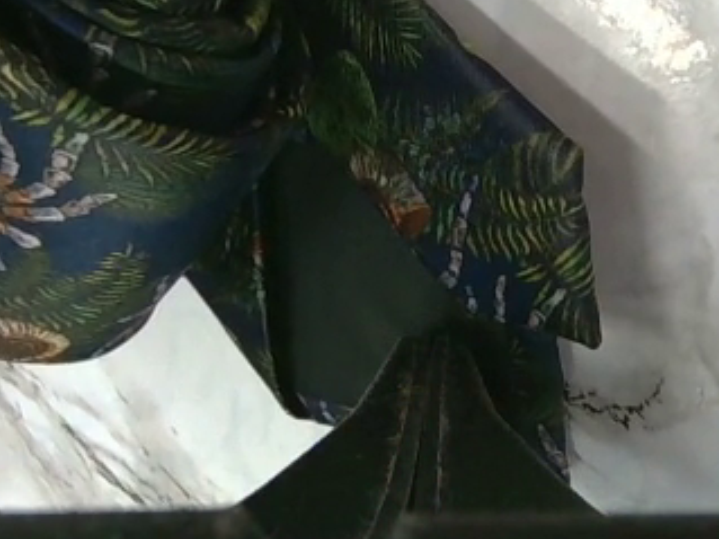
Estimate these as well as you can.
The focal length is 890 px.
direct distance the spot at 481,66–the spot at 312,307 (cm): 5.6
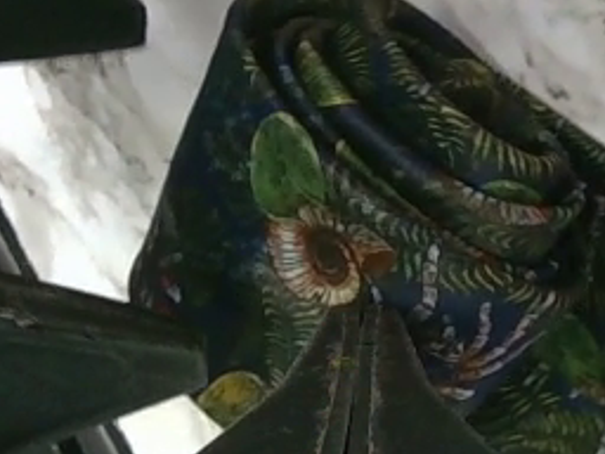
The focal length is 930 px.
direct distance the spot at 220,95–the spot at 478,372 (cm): 6.3
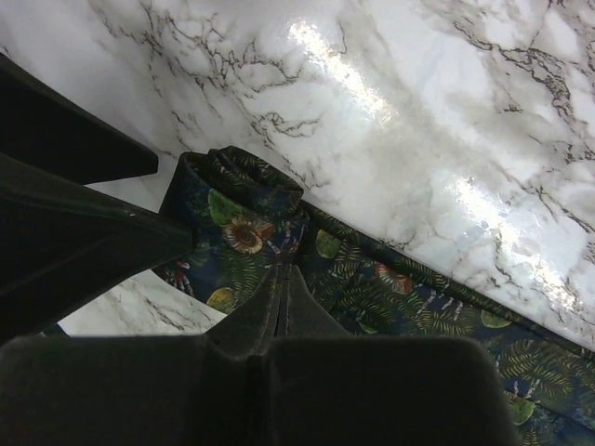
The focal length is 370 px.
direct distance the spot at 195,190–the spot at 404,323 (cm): 12.2
